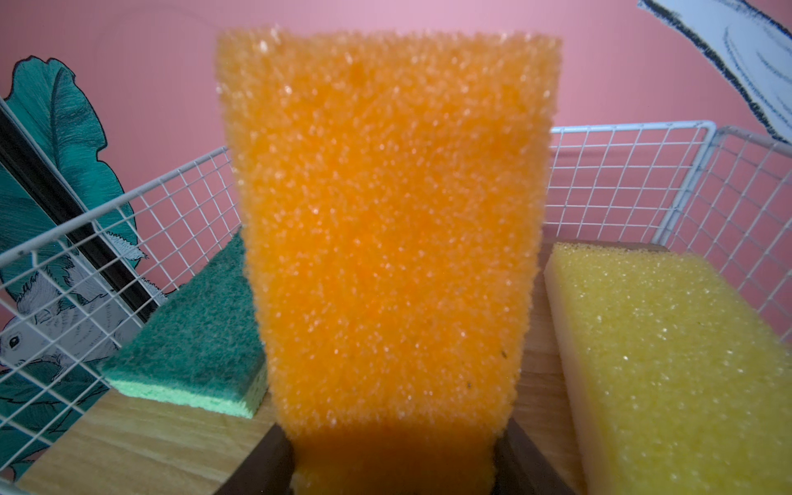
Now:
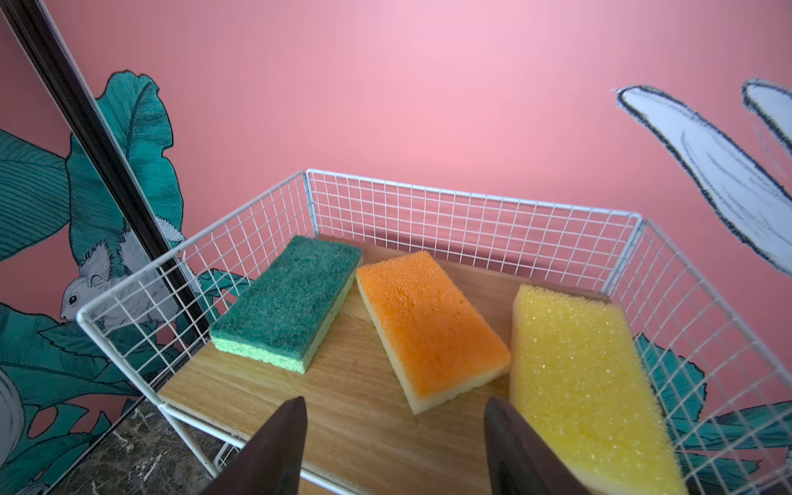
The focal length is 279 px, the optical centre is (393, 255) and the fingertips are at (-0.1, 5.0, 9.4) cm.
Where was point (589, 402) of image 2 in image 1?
[722, 412]
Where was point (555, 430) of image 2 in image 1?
[685, 477]
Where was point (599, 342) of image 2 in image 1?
[695, 309]
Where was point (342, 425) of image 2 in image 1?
out of view
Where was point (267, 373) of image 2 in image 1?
[197, 425]
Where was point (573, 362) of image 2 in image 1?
[669, 345]
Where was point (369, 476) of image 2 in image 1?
out of view
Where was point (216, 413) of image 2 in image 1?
out of view
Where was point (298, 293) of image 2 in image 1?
[242, 297]
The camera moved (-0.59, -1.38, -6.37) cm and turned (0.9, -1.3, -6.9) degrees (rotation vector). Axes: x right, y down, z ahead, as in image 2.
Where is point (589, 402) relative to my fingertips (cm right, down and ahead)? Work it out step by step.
Same point in image 1: (722, 412)
Lens distortion: small
Without the rotation = (722, 412) rotated by (-0.9, 1.3, 6.9) degrees = (718, 463)
Shift in x = 718 - 589 = 129 px
Pixels from centre = 718 - 393 = 325 px
Depth = (focal length × move right - pixels from centre × move ahead) / shift = (279 × (-0.59) - 325 × (-6.37)) / 129 = (-164.61 - (-2070.25)) / 129 = 1905.64 / 129 = 14.8 cm
Right of the camera ≈ 10.5 cm
Down from the camera ≈ 7.2 cm
From the fingertips = (right, down, depth) - fingertips = (10.5, 7.2, 14.8) - (-0.1, 5.0, 9.4) = (10.6, 2.2, 5.4) cm
Between the fingers? no
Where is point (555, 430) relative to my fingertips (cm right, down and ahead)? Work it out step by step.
Same point in image 1: (685, 477)
Lens distortion: small
Without the rotation = (685, 477) rotated by (-0.9, 1.3, 6.9) degrees = (672, 525)
Shift in x = 672 - 555 = 117 px
Pixels from centre = 672 - 393 = 279 px
Depth = (focal length × move right - pixels from centre × move ahead) / shift = (279 × (-0.59) - 279 × (-6.37)) / 117 = (-164.61 - (-1777.23)) / 117 = 1612.62 / 117 = 13.8 cm
Right of the camera ≈ 8.1 cm
Down from the camera ≈ 8.1 cm
From the fingertips = (right, down, depth) - fingertips = (8.1, 8.1, 13.8) - (-0.1, 5.0, 9.4) = (8.2, 3.1, 4.4) cm
Between the fingers? no
